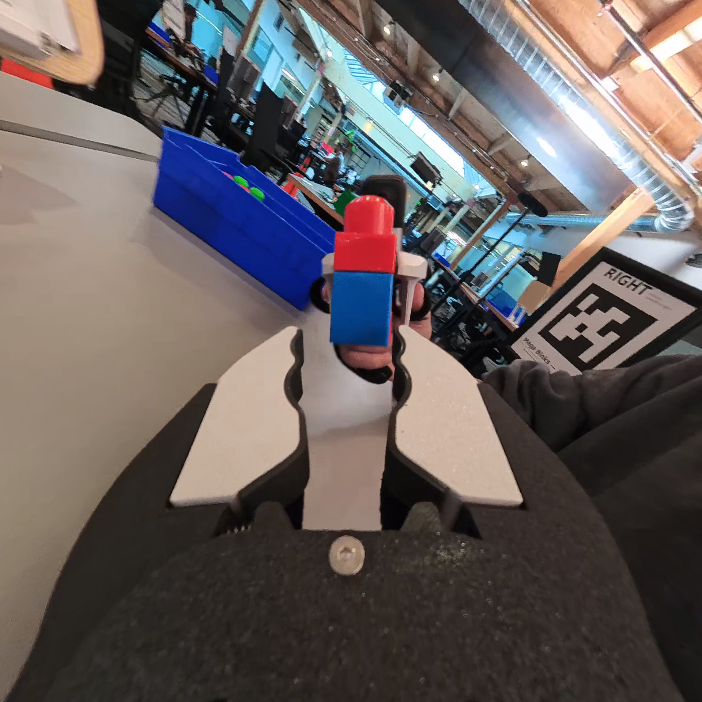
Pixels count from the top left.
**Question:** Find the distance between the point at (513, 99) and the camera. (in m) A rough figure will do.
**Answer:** Approx. 3.31 m.

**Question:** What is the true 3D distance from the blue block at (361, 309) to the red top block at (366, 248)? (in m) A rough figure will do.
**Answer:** Approx. 0.03 m.

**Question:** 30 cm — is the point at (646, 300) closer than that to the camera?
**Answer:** No.

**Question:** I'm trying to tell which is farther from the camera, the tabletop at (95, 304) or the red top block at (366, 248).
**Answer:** The tabletop.

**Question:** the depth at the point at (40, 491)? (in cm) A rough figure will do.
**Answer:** Approx. 15 cm.

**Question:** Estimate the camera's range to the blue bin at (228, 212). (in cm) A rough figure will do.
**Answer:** Approx. 42 cm.

